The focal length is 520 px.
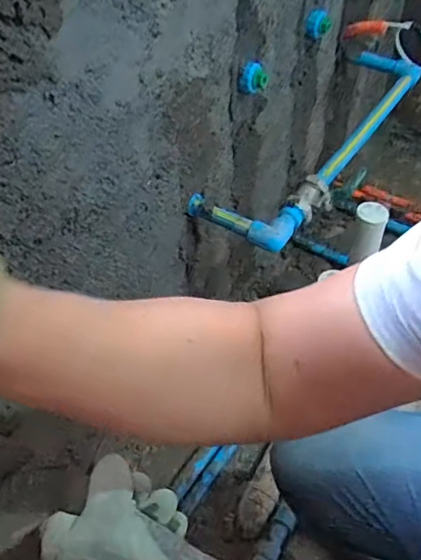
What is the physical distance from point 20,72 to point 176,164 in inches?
11.28

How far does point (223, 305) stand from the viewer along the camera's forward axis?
341 millimetres

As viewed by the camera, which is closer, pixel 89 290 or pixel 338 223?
pixel 89 290

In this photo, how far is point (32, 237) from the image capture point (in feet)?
1.704

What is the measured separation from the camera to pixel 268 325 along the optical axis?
1.067 feet

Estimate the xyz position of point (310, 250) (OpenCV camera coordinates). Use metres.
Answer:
(0.229, -0.069, 1.199)

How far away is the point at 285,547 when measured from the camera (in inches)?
31.17

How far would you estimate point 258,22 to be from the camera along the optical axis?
2.328ft

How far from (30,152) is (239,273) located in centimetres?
64.5

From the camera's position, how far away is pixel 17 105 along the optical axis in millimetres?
437

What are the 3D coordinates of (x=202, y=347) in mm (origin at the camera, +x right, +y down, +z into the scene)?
(-5, 38, 293)

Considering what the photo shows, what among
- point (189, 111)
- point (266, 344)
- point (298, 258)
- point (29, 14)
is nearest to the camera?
point (266, 344)

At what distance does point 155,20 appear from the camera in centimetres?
54.5

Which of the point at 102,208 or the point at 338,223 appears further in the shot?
the point at 338,223

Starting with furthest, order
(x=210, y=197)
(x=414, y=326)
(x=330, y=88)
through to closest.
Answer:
(x=330, y=88)
(x=210, y=197)
(x=414, y=326)

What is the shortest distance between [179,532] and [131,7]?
46.6 cm

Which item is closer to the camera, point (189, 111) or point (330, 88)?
point (189, 111)

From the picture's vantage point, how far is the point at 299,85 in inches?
37.59

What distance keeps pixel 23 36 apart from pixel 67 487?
1.157 feet

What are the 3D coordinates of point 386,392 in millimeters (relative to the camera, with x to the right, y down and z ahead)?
(105, 67, 310)

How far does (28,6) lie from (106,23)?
97mm

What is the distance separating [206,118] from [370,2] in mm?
676

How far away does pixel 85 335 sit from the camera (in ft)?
0.826
